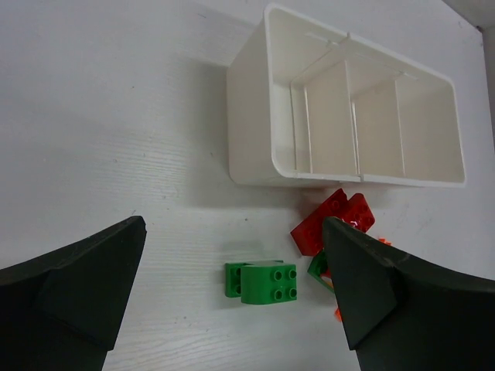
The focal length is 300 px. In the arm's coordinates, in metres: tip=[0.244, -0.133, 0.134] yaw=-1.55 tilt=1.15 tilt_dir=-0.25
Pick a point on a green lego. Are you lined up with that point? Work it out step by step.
Green lego: at (319, 266)
Spot straight below the gripper: (164, 233)
Offset right in the image ≈ 0.170 m
Offset up in the image ≈ -0.034 m
Image right, in the arm's axes = (cos(yaw), sin(yaw)) = (cos(-1.55), sin(-1.55)) = (0.021, -1.000)
Image up, in the arm's axes = (-sin(yaw), cos(yaw)) = (1.000, 0.021)
Move = offset right · image right + offset up · image up = 0.170 · (0.021, -1.000) + (-0.034) · (1.000, 0.021) = (-0.030, -0.171) m
Target = tip + move = (0.244, -0.133) + (-0.030, -0.171) = (0.214, -0.304) m
Distance to move = √((-0.030)² + (-0.171)²) = 0.174 m
Lined up (within 0.02 m)? 0.174 ≥ 0.02, so no
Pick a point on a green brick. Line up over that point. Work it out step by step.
Green brick: at (267, 281)
Spot straight below the gripper: (164, 233)
Offset right in the image ≈ 0.076 m
Offset up in the image ≈ -0.041 m
Image right, in the arm's axes = (cos(yaw), sin(yaw)) = (cos(-1.55), sin(-1.55)) = (0.021, -1.000)
Image up, in the arm's axes = (-sin(yaw), cos(yaw)) = (1.000, 0.021)
Move = offset right · image right + offset up · image up = 0.076 · (0.021, -1.000) + (-0.041) · (1.000, 0.021) = (-0.039, -0.077) m
Target = tip + move = (0.244, -0.133) + (-0.039, -0.077) = (0.205, -0.210) m
Distance to move = √((-0.039)² + (-0.077)²) = 0.086 m
Lined up already (within 0.02 m)? 0.086 ≥ 0.02, so no
